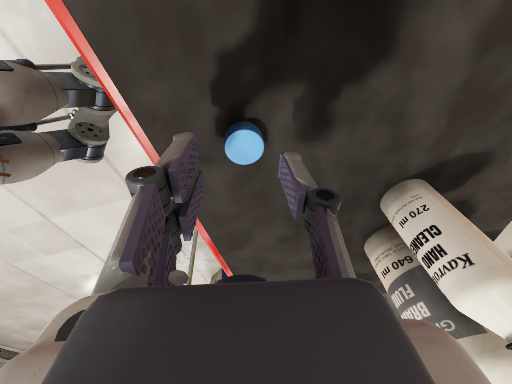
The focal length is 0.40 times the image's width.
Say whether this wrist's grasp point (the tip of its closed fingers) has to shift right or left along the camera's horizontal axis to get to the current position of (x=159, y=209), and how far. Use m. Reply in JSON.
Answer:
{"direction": "left", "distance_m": 0.028}

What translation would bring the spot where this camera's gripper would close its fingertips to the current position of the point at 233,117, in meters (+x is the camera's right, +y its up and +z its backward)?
(-0.010, 0.053, -0.048)

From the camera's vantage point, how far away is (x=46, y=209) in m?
1.272

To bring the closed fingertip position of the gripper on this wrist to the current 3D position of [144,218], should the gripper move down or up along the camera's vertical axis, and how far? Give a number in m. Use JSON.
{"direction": "down", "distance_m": 0.017}

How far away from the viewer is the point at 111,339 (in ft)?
0.059

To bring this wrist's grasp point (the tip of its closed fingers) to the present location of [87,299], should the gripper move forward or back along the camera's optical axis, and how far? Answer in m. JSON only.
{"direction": "back", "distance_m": 0.087}

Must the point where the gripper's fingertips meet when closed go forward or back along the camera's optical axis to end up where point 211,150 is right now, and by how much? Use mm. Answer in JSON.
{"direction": "forward", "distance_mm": 66}

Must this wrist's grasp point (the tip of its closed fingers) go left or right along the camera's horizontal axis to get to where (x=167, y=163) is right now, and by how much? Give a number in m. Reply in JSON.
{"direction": "left", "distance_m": 0.031}

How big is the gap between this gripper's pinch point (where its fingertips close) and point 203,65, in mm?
89

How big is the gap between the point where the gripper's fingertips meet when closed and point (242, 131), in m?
0.056

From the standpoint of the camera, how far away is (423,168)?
0.238 meters

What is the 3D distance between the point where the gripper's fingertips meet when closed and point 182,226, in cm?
4.4

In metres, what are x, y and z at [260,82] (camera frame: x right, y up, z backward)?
(0.003, 0.083, -0.165)

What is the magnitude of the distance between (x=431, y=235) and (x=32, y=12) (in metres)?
1.230

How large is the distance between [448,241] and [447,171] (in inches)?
3.96

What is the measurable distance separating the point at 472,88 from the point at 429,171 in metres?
0.087

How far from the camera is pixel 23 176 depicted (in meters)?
0.472

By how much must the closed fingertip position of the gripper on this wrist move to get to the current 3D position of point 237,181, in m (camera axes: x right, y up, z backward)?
(-0.010, 0.002, -0.093)

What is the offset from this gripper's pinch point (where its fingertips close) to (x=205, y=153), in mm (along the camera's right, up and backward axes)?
(-37, 27, -68)

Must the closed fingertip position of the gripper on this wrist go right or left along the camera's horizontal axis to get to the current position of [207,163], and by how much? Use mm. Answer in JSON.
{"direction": "left", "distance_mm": 37}
